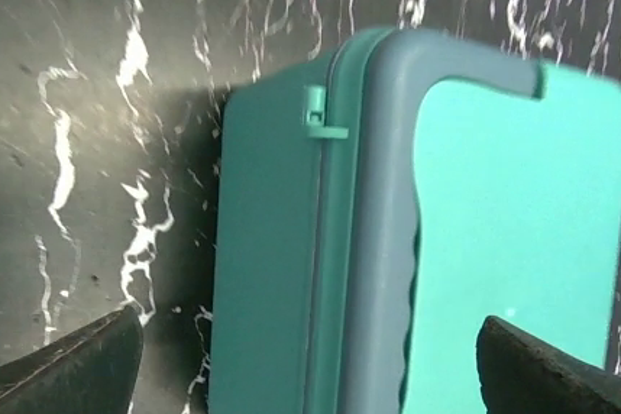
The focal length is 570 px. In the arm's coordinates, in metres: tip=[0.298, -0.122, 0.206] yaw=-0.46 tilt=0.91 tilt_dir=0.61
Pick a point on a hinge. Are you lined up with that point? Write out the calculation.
Hinge: at (314, 93)
Spot straight below the gripper: (133, 256)
Gap right in the picture ≈ 0.035 m
Gap up in the picture ≈ 0.070 m
Picture right, in the arm's axes = (cos(yaw), sin(yaw)) = (cos(-0.46), sin(-0.46)) = (0.896, -0.444)
Picture up, in the arm's axes = (-sin(yaw), cos(yaw)) = (0.444, 0.896)
Move = gap right × picture right + gap up × picture up = 0.035 × (0.896, -0.444) + 0.070 × (0.444, 0.896) = (0.062, 0.047) m
Goal = tip + move = (0.298, -0.122) + (0.062, 0.047) = (0.360, -0.075) m
Distance to move = √(0.062² + 0.047²) = 0.078 m
Lined up (within 0.02 m)? 0.078 ≥ 0.02, so no
